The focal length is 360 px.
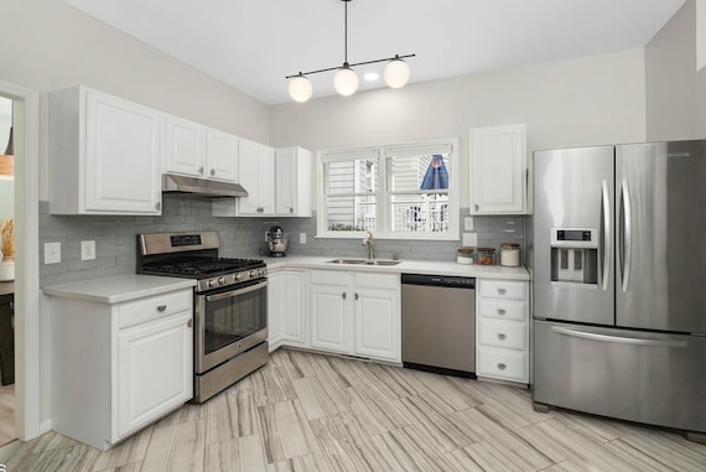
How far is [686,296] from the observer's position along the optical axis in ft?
6.94

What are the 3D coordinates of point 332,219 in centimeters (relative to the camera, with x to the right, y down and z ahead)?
(-24, -19, 426)

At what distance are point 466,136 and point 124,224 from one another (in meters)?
3.09

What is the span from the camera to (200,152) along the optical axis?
3003 mm

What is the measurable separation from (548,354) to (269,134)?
12.4 ft

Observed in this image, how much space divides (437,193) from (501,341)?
1.58 m

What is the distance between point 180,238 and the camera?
3.17m

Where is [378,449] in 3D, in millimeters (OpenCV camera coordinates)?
(149, 1233, 2109)

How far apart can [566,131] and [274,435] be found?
3363mm

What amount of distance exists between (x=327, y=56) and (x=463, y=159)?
161cm

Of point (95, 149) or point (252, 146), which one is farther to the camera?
point (252, 146)

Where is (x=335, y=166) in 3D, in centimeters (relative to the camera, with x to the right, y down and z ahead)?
(-21, -82, 423)

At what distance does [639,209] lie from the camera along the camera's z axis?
2.19 meters

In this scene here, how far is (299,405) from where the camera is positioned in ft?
8.55

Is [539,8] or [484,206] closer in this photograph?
[539,8]

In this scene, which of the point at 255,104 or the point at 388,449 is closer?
the point at 388,449

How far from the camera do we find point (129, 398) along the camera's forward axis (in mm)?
2136

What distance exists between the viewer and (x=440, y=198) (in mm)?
3728

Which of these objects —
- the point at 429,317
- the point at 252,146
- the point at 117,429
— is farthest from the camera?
the point at 252,146

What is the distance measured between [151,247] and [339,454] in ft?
6.76

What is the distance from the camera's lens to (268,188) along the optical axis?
3851mm

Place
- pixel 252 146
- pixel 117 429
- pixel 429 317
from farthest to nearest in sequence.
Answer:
pixel 252 146
pixel 429 317
pixel 117 429

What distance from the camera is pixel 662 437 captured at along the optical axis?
7.10ft
